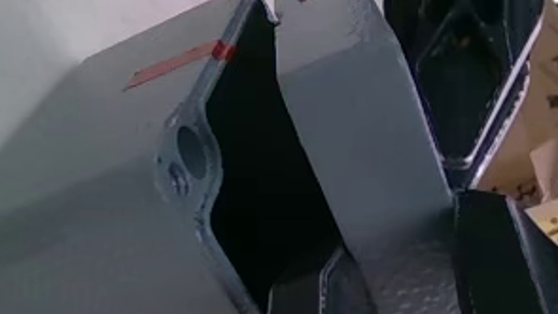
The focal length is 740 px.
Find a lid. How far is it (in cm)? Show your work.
Location: (367, 161)
Endpoints: (340, 232), (449, 189)
Size in the image = √((449 - 340)² + (232 - 189)²) = 117 px
True size ≈ 1.5 cm
Distance from the camera = focal length × true size / size in the image = 740 × 1.5 / 117 = 9.5 cm
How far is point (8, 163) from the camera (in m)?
0.11
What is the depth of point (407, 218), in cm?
9.3
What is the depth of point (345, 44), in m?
0.09
